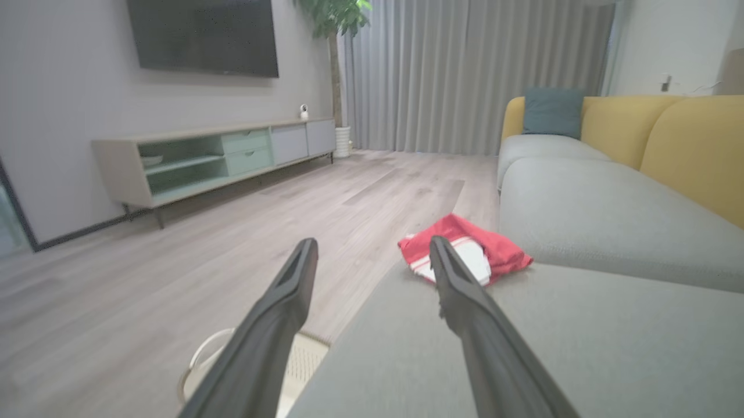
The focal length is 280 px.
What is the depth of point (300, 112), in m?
3.113
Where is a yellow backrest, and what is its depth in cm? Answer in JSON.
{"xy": [621, 116], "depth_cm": 159.8}
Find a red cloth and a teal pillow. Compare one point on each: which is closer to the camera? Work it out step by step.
Red cloth: pixel (507, 257), depth ~ 44.6 cm
Teal pillow: pixel (554, 105), depth ~ 235.6 cm
Depths: 44.6 < 235.6
Closer to the camera: red cloth
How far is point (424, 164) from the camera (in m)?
3.117
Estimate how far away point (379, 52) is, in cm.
362.6
